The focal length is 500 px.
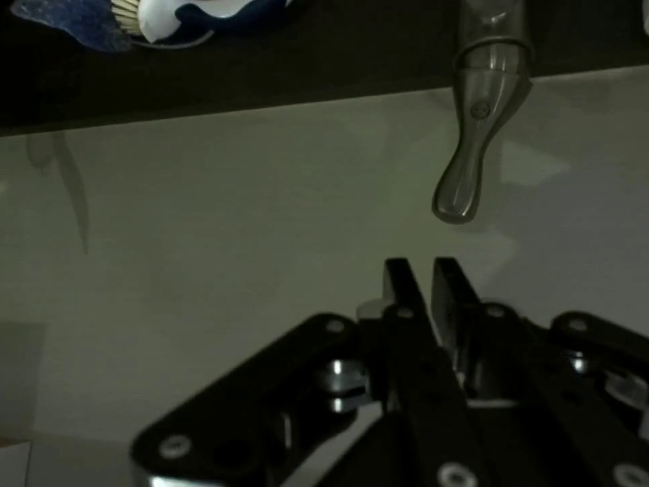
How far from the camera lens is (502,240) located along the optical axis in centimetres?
39.3

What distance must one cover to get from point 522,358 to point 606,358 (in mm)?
25

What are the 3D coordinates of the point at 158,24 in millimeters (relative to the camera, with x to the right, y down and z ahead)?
(-139, -184, 420)

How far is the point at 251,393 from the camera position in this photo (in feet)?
0.317

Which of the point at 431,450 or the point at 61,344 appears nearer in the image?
the point at 431,450

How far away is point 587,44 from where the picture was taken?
0.376 meters

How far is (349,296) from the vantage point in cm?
42.1

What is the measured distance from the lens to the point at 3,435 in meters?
0.502

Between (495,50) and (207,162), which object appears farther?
(207,162)

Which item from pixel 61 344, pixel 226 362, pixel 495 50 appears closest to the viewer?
pixel 495 50

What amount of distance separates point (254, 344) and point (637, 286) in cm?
30.7

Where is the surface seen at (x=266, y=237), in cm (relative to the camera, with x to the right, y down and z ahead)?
(-5.3, -0.5, 45.7)

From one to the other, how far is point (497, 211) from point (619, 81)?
13.8cm

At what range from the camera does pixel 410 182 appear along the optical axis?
16.74 inches

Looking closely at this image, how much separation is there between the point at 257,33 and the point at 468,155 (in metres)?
0.270

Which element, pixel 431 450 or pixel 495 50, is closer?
pixel 431 450

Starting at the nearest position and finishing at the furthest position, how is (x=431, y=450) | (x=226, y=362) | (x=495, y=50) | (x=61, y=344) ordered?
(x=431, y=450)
(x=495, y=50)
(x=226, y=362)
(x=61, y=344)

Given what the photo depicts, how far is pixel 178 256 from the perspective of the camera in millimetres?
481

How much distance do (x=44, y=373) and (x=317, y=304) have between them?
294 millimetres

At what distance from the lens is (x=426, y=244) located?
41.0 cm

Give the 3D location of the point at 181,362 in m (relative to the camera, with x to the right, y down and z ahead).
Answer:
(-0.131, 0.109, 0.458)

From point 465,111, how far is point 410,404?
254mm

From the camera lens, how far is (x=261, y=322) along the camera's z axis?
0.441m
